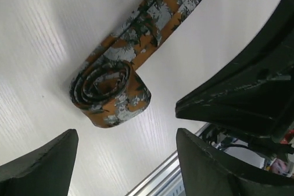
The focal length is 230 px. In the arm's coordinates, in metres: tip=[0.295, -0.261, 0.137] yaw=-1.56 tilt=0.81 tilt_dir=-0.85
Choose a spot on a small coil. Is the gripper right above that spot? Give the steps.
Small coil: pixel (109, 93)
Spot straight below the gripper: (50, 84)
Error right in the image ≈ 0.045 m
Error up in the image ≈ -0.008 m
Image right, in the arm's axes = (cos(yaw), sin(yaw)) = (cos(-1.56), sin(-1.56)) = (0.011, -1.000)
Image up, in the arm's axes = (-sin(yaw), cos(yaw)) = (1.000, 0.011)
Move = error right × image right + error up × image up = 0.045 × (0.011, -1.000) + (-0.008) × (1.000, 0.011) = (-0.008, -0.045) m
New position = tip + move = (0.295, -0.261) + (-0.008, -0.045) = (0.287, -0.306) m
Length of the move = √((-0.008)² + (-0.045)²) = 0.046 m
Lined up (within 0.02 m)? 0.046 ≥ 0.02, so no
